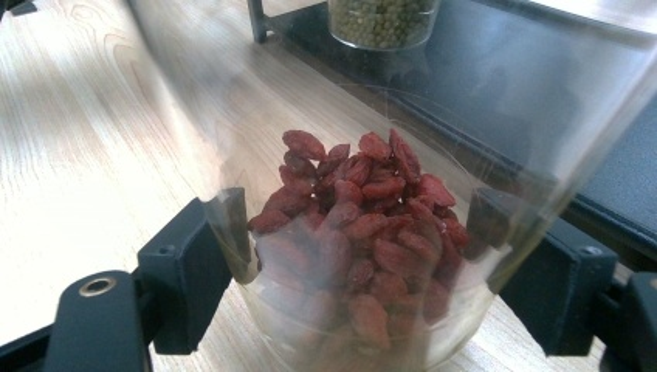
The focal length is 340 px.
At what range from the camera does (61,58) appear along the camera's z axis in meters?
0.266

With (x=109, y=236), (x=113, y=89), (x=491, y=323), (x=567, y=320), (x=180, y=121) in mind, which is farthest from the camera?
(x=113, y=89)

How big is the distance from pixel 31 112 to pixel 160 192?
0.129 meters

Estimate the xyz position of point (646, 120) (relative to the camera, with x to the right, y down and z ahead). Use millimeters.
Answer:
(163, -33, 171)

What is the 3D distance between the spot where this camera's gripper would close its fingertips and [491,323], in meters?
0.064

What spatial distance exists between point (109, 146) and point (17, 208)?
0.050 m

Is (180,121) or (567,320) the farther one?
(180,121)

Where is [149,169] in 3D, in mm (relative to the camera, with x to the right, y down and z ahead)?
(-92, -8, 173)

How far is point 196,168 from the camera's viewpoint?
176 millimetres

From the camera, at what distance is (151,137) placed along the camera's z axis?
0.633 ft

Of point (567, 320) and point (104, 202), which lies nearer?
point (567, 320)

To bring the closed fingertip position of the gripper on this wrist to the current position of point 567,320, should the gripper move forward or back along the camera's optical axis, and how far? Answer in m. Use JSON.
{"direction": "back", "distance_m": 0.048}

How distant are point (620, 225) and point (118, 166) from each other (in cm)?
22.1

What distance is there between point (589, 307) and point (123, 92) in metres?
0.265

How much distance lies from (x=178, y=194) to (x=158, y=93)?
0.336 ft

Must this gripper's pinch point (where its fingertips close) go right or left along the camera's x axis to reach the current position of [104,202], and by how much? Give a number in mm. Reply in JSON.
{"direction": "left", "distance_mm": 114}

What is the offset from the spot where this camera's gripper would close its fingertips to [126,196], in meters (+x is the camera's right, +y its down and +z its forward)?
(-0.106, -0.002, 0.049)

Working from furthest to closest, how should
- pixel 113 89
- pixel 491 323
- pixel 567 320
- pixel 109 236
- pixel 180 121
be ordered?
pixel 113 89
pixel 180 121
pixel 109 236
pixel 491 323
pixel 567 320

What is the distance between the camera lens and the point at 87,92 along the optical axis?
0.749 ft

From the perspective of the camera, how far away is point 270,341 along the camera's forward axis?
0.372 feet

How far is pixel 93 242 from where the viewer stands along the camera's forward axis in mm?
143

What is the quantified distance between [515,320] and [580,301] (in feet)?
0.199

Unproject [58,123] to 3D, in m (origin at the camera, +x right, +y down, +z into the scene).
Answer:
(-0.165, -0.038, 0.204)

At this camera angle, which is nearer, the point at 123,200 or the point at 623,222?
the point at 623,222

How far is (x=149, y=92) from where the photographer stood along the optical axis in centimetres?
22.7

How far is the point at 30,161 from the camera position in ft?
0.588

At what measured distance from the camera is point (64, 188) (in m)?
0.165
